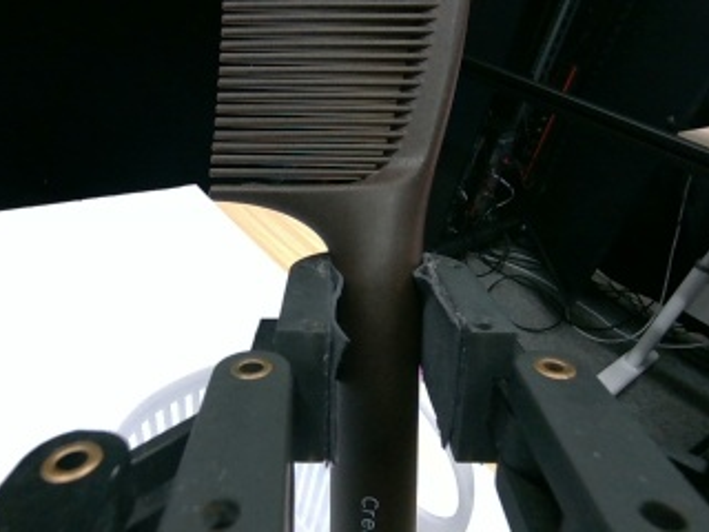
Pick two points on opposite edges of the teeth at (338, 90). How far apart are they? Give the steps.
Actual size ≈ 3.6 cm
Endpoints: (220, 90), (415, 90)
Size in pixels = 415 − 220 = 195 px
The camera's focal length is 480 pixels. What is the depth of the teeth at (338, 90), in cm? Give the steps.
Depth = focal length × actual size / size in pixels = 480 × 3.6 / 195 = 8.9 cm
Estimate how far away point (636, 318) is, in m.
1.708
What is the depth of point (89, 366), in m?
0.308
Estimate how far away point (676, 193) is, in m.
1.480
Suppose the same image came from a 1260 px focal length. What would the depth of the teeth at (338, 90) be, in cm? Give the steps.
Depth = focal length × actual size / size in pixels = 1260 × 3.6 / 195 = 23.3 cm
